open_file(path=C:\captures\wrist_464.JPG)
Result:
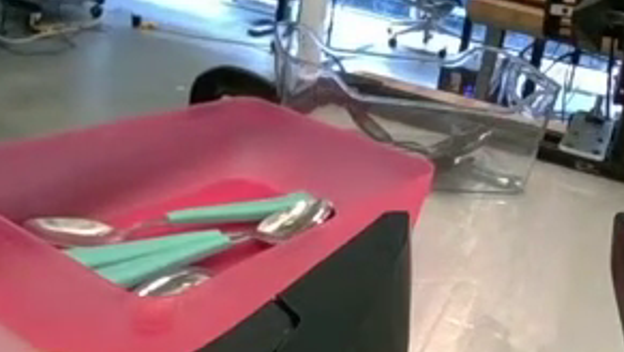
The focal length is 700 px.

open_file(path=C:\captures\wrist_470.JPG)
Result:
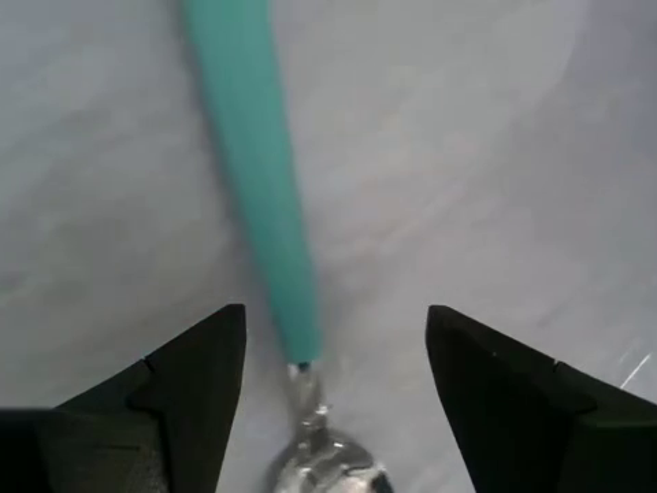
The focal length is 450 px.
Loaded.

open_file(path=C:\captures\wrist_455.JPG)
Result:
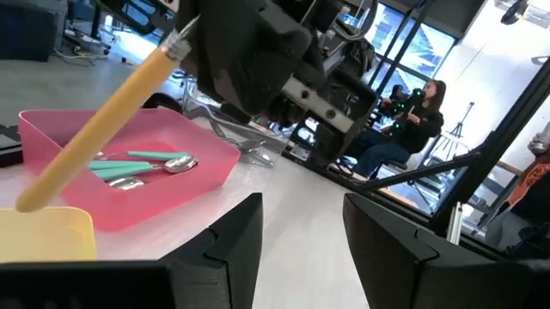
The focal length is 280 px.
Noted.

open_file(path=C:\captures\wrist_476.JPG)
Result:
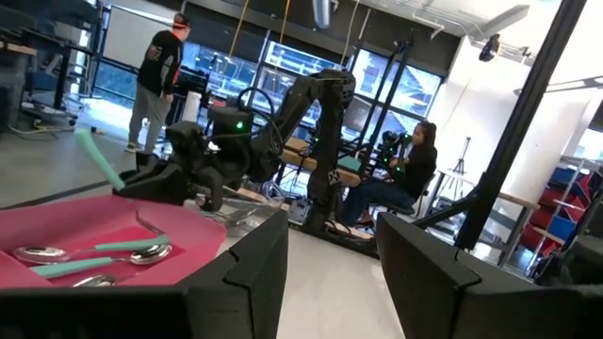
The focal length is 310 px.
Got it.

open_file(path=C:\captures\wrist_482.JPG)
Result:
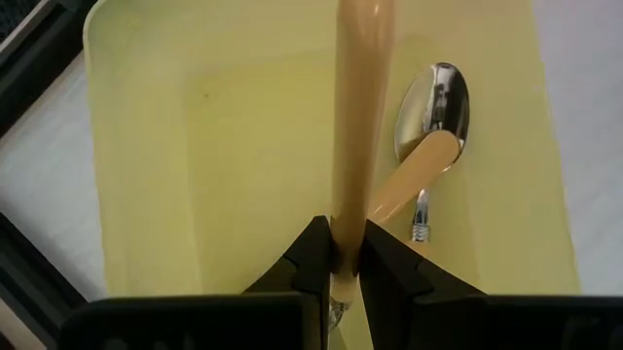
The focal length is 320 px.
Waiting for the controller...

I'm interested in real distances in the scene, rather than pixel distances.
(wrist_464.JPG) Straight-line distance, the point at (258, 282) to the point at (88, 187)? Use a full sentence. Measured point to point, the point at (258, 282) and the point at (88, 187) are 17.7 cm apart.
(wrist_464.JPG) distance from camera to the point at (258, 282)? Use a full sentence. The point at (258, 282) sits 36.8 cm from the camera.
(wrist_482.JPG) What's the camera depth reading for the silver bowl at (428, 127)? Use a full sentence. The range from the camera to the silver bowl at (428, 127) is 16.2 cm.
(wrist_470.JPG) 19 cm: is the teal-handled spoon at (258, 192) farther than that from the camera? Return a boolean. false
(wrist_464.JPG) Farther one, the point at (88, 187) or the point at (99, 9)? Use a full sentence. Of the point at (88, 187) and the point at (99, 9), the camera is farther from the point at (99, 9).
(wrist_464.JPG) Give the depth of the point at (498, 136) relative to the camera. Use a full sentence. The camera is separated from the point at (498, 136) by 68.2 cm.
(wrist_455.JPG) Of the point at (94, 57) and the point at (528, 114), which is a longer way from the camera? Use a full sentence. Of the point at (94, 57) and the point at (528, 114), the more distant from the viewpoint is the point at (94, 57).
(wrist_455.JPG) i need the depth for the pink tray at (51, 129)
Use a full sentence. The camera is separated from the pink tray at (51, 129) by 36.7 cm.
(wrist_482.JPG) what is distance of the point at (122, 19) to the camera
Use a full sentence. The point at (122, 19) has a depth from the camera of 19.6 cm.
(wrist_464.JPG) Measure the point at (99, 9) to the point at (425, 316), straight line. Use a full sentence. The distance separating the point at (99, 9) and the point at (425, 316) is roughly 407.2 cm.
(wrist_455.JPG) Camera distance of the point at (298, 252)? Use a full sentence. From the lens, the point at (298, 252) is about 43.0 cm away.
